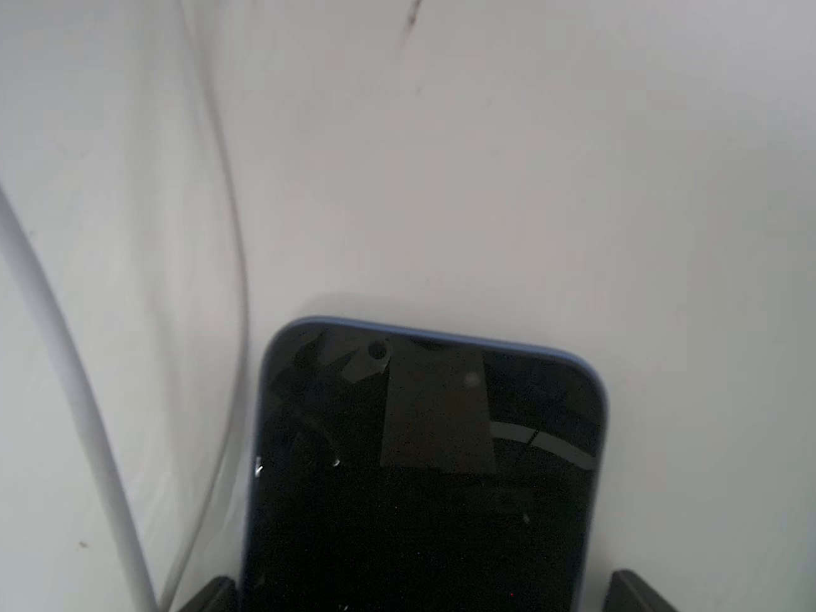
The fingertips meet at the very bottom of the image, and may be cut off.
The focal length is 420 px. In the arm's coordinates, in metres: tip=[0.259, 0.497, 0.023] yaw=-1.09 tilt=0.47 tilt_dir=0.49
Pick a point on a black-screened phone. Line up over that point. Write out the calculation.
Black-screened phone: pixel (423, 512)
Spot straight below the gripper: (422, 599)
Gap right in the picture ≈ 0.000 m
Gap up in the picture ≈ 0.020 m
Picture right, in the arm's axes = (cos(yaw), sin(yaw)) = (cos(-1.09), sin(-1.09)) = (0.462, -0.887)
Picture up, in the arm's axes = (-sin(yaw), cos(yaw)) = (0.887, 0.462)
Move = gap right · picture right + gap up · picture up = 0.000 · (0.462, -0.887) + 0.020 · (0.887, 0.462) = (0.018, 0.009) m
Target = tip + move = (0.259, 0.497) + (0.018, 0.009) = (0.277, 0.506) m
Length of the move = √(0.018² + 0.009²) = 0.02012 m
Lined up already (within 0.02 m)? 0.02012 ≥ 0.02, so no
